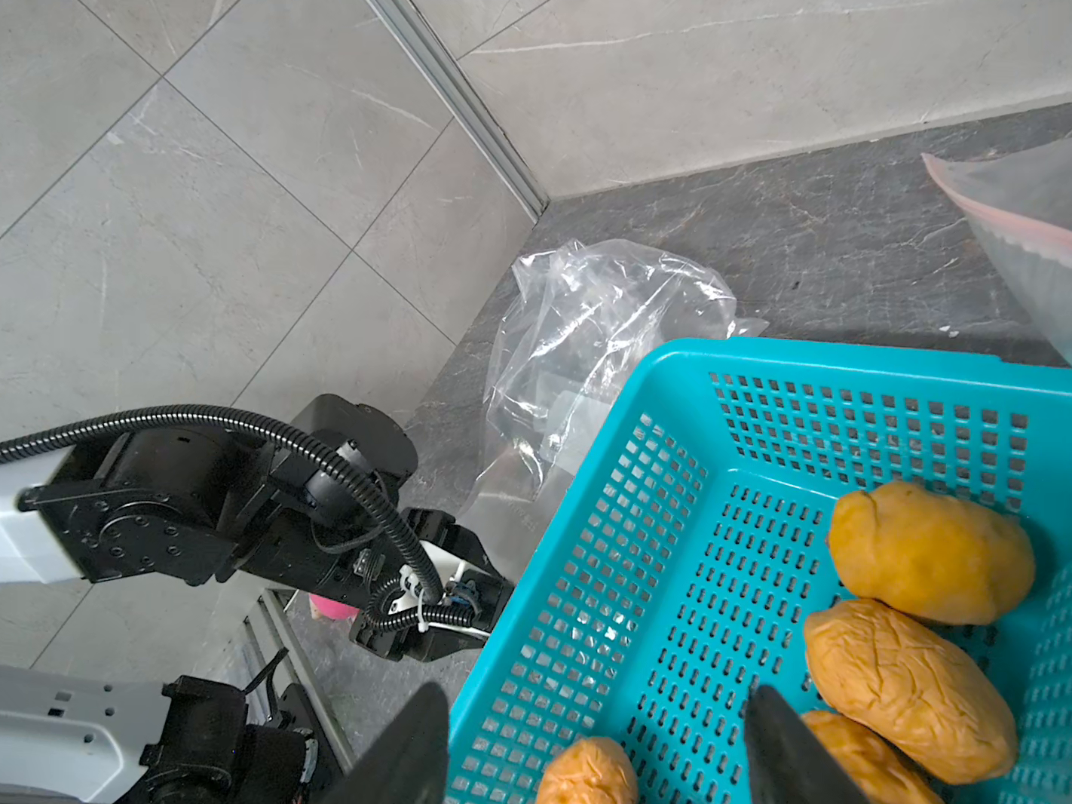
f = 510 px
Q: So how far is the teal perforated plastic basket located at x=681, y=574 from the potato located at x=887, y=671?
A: Around 16.1 centimeters
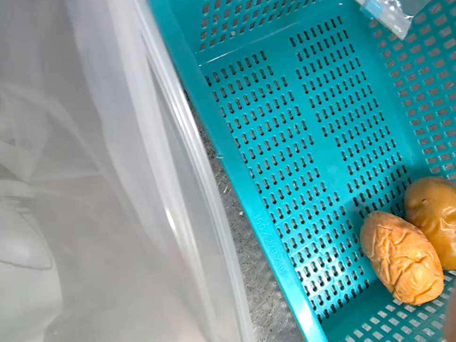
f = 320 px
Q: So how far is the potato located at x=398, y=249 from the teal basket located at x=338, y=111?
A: Around 14.0 centimeters
